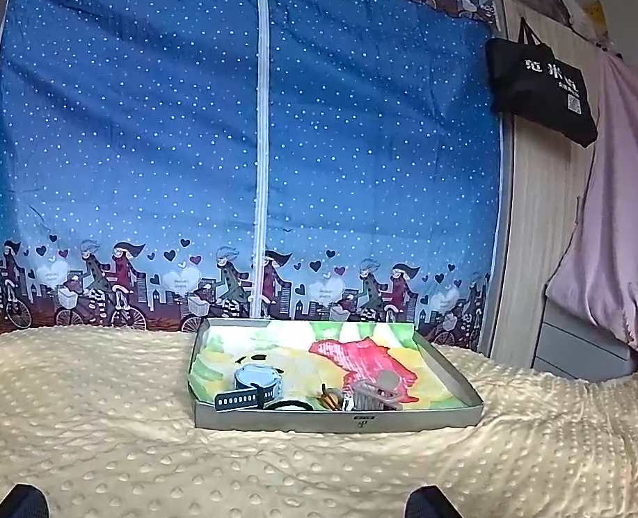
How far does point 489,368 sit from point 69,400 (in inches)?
24.60

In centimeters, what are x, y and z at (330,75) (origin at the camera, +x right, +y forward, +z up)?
(5.4, 111.2, 51.0)

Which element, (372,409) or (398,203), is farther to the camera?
(398,203)

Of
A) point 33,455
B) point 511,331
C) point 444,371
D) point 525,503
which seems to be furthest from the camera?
point 511,331

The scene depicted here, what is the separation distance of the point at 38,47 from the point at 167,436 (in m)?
1.199

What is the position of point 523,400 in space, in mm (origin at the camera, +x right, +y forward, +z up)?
(324, 582, -192)

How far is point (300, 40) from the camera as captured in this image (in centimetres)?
109.4

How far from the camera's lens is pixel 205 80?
3.496 ft

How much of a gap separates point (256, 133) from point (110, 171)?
39.1 cm

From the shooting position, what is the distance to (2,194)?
3.153 feet

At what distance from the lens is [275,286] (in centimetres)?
111.6

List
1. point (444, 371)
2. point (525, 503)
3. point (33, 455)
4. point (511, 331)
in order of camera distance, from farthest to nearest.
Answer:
point (511, 331) > point (444, 371) > point (525, 503) > point (33, 455)

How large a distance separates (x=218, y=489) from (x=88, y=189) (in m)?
0.967

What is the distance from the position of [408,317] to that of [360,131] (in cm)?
52.8

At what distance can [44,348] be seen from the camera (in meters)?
0.503

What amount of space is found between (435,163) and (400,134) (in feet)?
0.429

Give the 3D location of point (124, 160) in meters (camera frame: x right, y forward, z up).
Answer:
(-0.487, 1.029, 0.282)

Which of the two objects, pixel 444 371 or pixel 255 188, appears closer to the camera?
pixel 444 371

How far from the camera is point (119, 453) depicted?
31.1 cm

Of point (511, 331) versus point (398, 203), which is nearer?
point (398, 203)

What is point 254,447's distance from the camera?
376 mm

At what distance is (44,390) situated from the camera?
0.399 m

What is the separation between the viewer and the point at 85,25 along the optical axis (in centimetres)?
98.7
